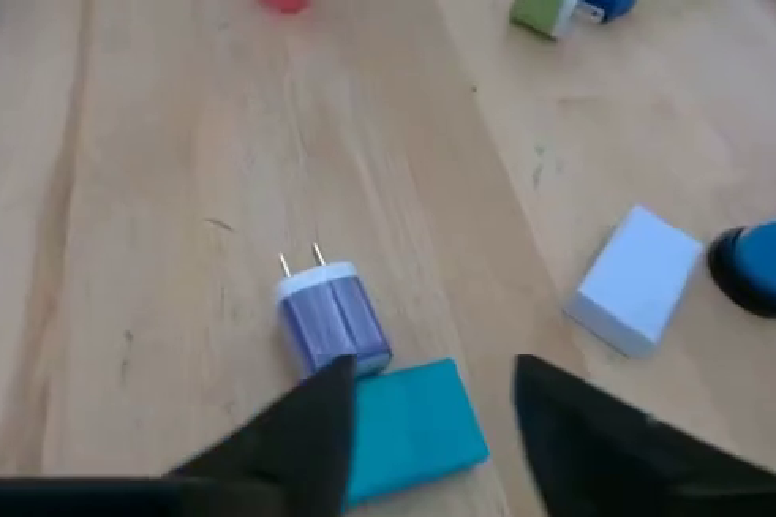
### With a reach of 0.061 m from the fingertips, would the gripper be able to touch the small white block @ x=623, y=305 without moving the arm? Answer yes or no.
No.

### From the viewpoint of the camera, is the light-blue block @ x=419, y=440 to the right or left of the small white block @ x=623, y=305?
Left.

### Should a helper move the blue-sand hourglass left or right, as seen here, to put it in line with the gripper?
Left.

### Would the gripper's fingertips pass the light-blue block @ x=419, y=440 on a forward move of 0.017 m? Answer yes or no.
No.

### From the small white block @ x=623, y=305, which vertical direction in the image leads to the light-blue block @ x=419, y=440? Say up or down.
Down.

